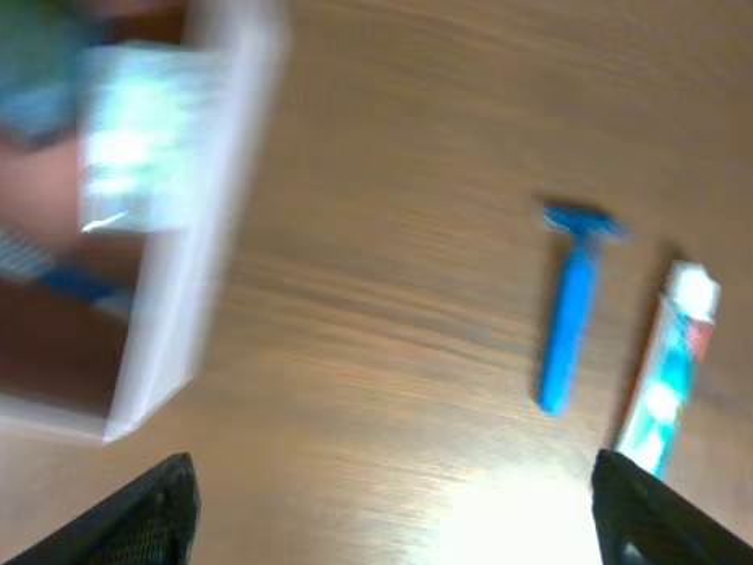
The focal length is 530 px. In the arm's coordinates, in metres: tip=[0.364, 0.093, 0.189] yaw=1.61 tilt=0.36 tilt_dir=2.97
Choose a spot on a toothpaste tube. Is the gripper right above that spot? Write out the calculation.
Toothpaste tube: at (682, 332)
Going straight down, the gripper lands at: (356, 326)
Gap right in the image ~ 0.178 m
Gap up in the image ~ -0.001 m
Image right, in the arm's axes = (cos(yaw), sin(yaw)) = (cos(1.61), sin(1.61)) = (-0.039, 0.999)
Image up, in the arm's axes = (-sin(yaw), cos(yaw)) = (-0.999, -0.039)
Move = gap right * image right + gap up * image up = 0.178 * (-0.039, 0.999) + (-0.001) * (-0.999, -0.039) = (-0.006, 0.178) m
New position = tip + move = (0.364, 0.093) + (-0.006, 0.178) = (0.358, 0.271) m
Length of the move = sqrt((-0.006)**2 + 0.178**2) = 0.178 m
Lined up (within 0.02 m)? 0.178 >= 0.02, so no
